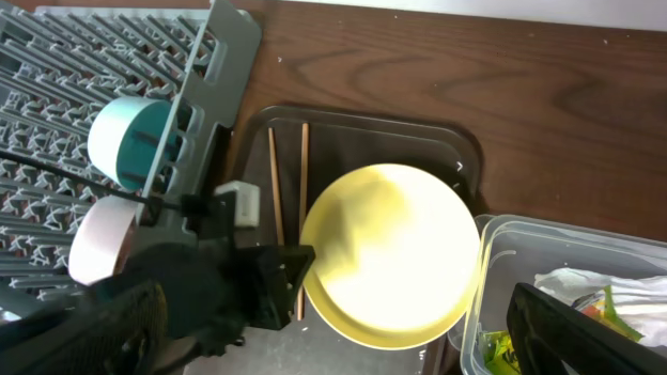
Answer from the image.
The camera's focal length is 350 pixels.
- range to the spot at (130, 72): 51.5 cm
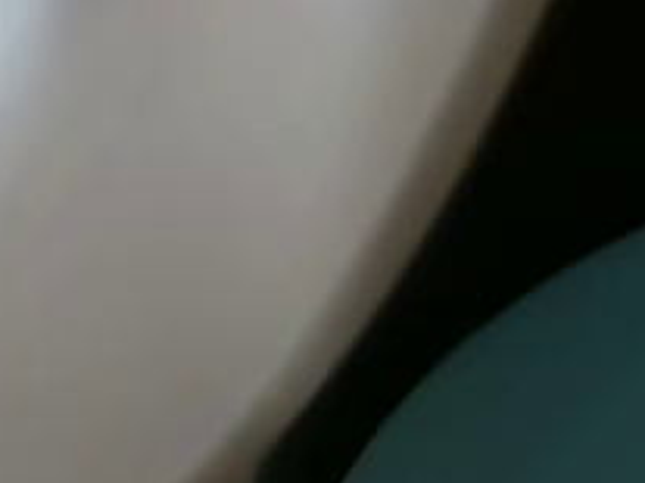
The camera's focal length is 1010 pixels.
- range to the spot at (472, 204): 8.9 cm
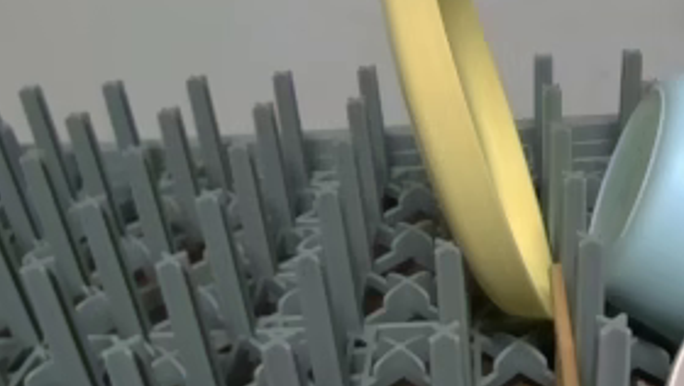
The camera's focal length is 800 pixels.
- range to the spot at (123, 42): 64.2 cm
